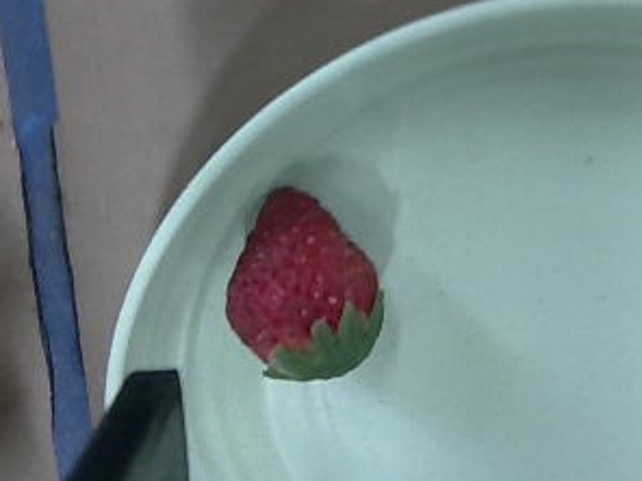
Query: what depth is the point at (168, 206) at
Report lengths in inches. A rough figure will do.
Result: 9 in
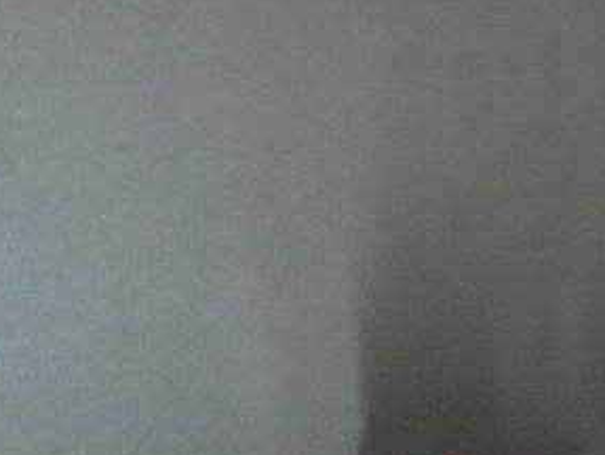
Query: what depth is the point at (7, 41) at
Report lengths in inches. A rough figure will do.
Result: 6 in
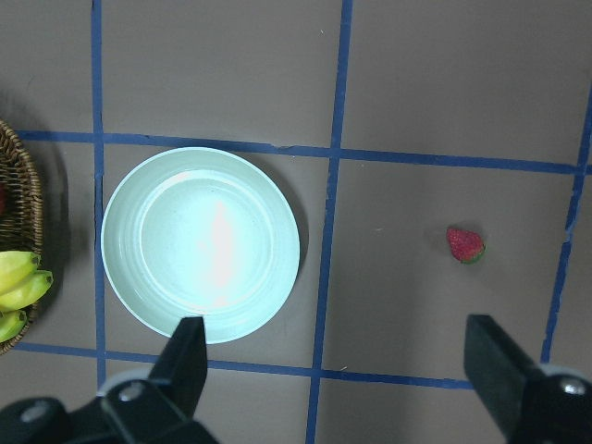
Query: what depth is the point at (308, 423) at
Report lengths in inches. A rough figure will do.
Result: 19 in
